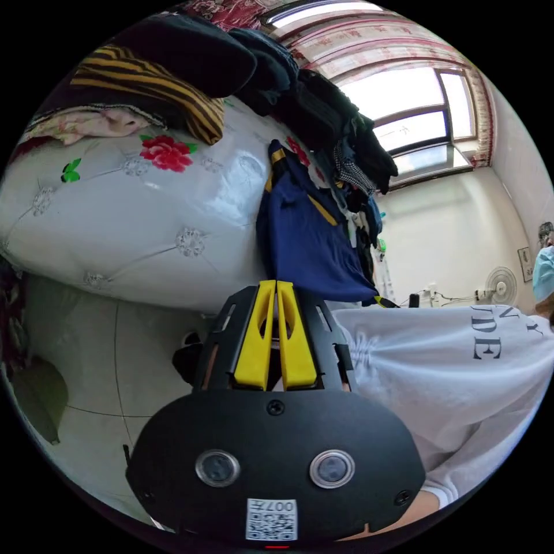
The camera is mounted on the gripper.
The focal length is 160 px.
- From where the camera stands, is the spot at x=220, y=197 or the spot at x=167, y=222 closer?
- the spot at x=167, y=222
- What distance separates the spot at x=419, y=230 from the camera?
- 68.7 inches
- The spot at x=384, y=164 is how far from the camera?
- 19.9 inches
- Camera-to-spot at x=382, y=164 range?
- 19.8 inches
- Looking at this photo, what's the depth of the spot at x=200, y=189?
- 6.9 inches
- I'd like to know the distance between the spot at x=384, y=164 and the spot at x=233, y=249.
- 30.3 inches
- Quick one: depth of the spot at x=233, y=249?
- 7.8 inches
